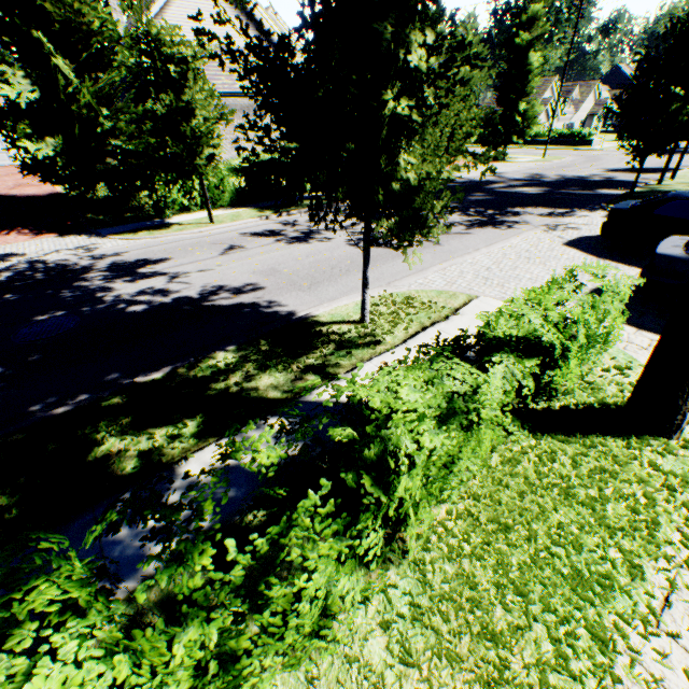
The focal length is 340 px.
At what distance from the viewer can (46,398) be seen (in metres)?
5.38

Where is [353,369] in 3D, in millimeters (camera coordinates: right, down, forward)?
(148, 410, 5586)

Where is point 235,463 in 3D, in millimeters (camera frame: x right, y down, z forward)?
(-1302, 1418, 4105)

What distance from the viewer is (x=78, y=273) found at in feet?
32.7

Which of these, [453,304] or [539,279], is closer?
[453,304]

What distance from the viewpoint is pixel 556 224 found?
42.0 ft

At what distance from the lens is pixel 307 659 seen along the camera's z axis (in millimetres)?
2660

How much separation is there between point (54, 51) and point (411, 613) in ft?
62.4

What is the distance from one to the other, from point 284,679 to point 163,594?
125 centimetres

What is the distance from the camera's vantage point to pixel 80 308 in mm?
8039

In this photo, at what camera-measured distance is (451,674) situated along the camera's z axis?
2.54m

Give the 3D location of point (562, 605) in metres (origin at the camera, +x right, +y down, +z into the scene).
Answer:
(1.79, 2.15, 2.83)

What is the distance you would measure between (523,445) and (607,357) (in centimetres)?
284

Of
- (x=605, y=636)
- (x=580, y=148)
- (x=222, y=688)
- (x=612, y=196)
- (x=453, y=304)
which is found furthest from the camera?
(x=580, y=148)

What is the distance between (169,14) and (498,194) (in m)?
22.7

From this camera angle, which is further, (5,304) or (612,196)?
(612,196)

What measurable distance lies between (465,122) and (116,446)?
255 inches

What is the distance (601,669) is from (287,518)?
2.72 m

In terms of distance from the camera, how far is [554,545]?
329 centimetres

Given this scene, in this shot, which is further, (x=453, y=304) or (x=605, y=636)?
(x=453, y=304)

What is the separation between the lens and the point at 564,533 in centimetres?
335

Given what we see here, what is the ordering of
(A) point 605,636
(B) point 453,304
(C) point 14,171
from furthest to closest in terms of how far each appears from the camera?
(C) point 14,171 > (B) point 453,304 > (A) point 605,636

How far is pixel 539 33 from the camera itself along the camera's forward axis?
87.8ft
